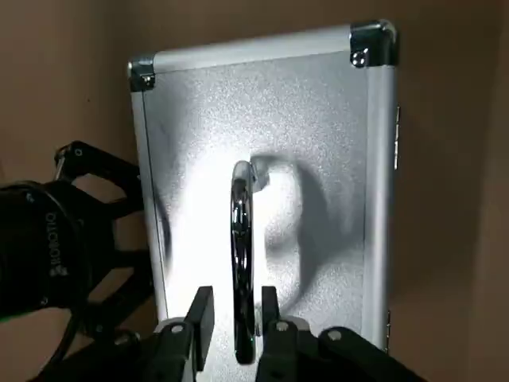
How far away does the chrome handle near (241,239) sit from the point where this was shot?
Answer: 13.4 cm
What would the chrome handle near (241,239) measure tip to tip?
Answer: 9.6 cm
